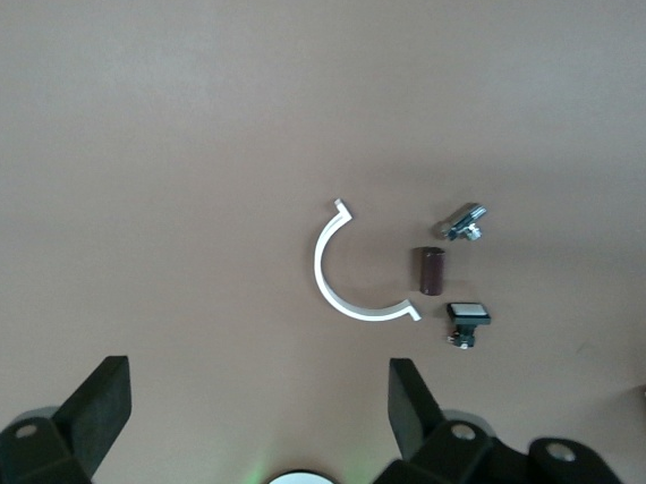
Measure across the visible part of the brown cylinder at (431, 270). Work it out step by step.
Physical size ≈ 6.5 cm
Endpoints: (430, 295), (433, 247)
Size in the image = √((433 − 430)² + (295 − 247)²) = 48 px
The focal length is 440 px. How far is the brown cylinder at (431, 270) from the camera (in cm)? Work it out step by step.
Distance from the camera = focal length × physical size / size in the image = 440 × 6.5 / 48 = 59.6 cm
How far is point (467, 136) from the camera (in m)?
0.56
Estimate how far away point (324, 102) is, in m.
0.56
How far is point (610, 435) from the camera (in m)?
0.65
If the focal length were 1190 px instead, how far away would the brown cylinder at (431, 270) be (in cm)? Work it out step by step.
Distance from the camera = focal length × physical size / size in the image = 1190 × 6.5 / 48 = 161.1 cm
